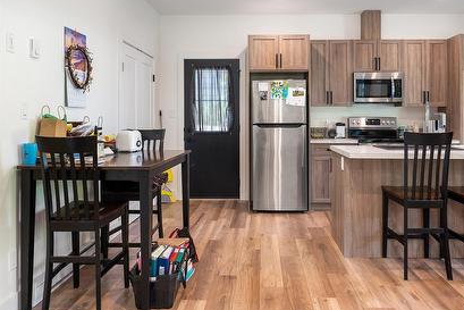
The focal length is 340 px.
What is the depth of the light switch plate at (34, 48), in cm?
230.1
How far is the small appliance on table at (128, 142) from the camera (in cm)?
286.5
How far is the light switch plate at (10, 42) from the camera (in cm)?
208.4
